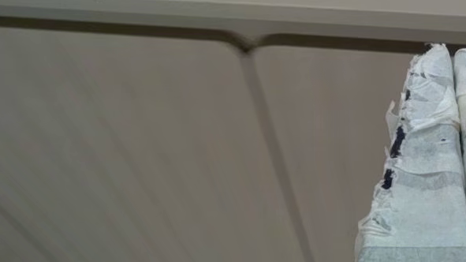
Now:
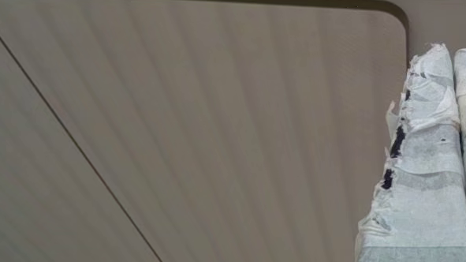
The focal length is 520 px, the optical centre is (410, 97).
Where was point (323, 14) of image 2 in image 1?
out of view
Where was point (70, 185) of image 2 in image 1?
[268, 241]
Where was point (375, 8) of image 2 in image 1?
out of view
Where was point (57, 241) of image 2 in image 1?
out of view
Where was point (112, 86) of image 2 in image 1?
[376, 148]
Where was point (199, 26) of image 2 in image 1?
out of view
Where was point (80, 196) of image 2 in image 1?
[275, 251]
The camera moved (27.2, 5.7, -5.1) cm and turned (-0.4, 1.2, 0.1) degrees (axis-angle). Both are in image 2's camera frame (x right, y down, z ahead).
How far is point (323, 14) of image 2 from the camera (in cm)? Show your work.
Match in image 1: out of view, so can't triangulate
Estimated depth: about 44.7 cm
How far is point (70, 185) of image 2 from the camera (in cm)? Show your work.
Match in image 1: (268, 241)
Lens distortion: too large to triangulate
Estimated depth: about 70.3 cm
